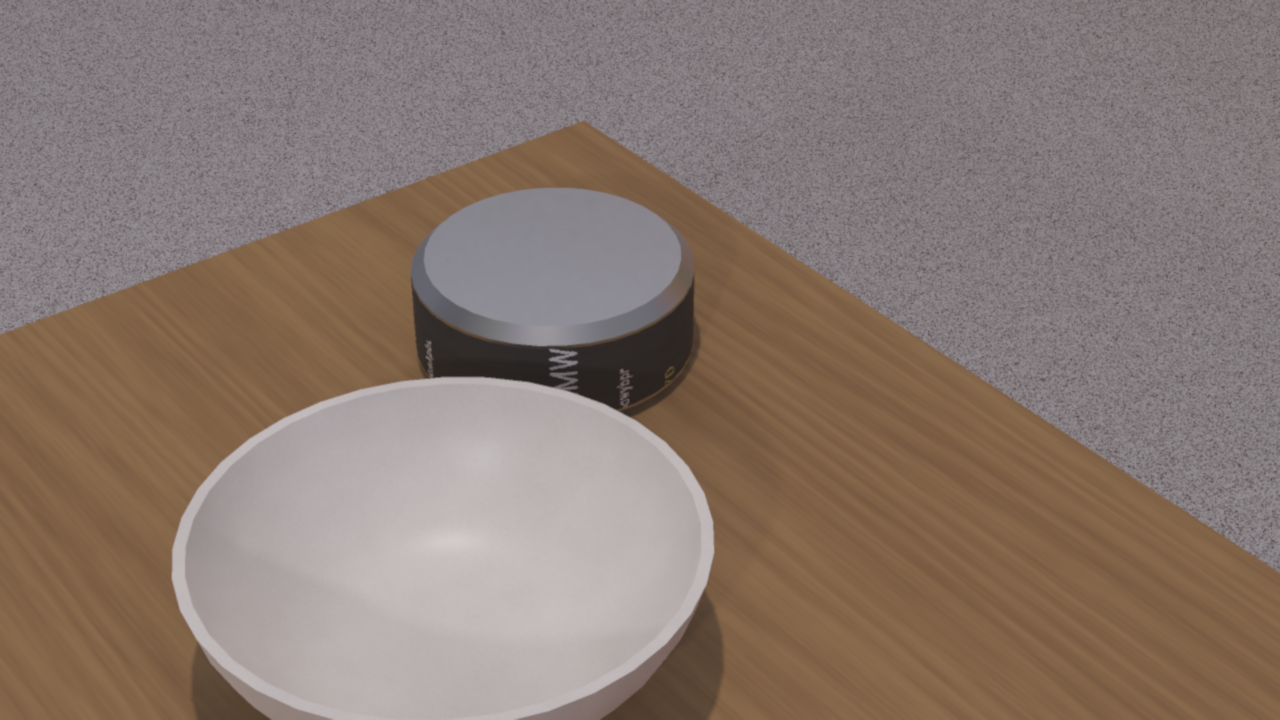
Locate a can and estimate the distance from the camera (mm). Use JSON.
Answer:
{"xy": [556, 295], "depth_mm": 602}

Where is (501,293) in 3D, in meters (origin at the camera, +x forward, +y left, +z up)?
(0.603, 0.040, 0.019)

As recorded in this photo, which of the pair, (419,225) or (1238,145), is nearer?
(419,225)

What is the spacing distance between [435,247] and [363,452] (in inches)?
3.61

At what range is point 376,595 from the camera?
0.54 m

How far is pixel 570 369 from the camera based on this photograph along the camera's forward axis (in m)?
0.59

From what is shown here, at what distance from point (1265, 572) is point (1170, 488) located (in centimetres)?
103.6

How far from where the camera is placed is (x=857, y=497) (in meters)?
0.58

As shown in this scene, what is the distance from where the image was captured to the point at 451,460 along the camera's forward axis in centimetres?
55.9

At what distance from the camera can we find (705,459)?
596 millimetres

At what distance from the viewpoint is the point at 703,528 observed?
0.51m

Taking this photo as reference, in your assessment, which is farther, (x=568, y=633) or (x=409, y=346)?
(x=409, y=346)

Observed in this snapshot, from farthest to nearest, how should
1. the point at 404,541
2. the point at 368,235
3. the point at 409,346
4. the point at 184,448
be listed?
the point at 368,235
the point at 409,346
the point at 184,448
the point at 404,541

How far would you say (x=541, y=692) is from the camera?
51.4cm

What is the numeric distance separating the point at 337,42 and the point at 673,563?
1.72 m

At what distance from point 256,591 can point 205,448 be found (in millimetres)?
87

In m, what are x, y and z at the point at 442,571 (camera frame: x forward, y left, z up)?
(0.550, 0.052, -0.056)

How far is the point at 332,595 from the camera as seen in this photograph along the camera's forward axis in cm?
53.9
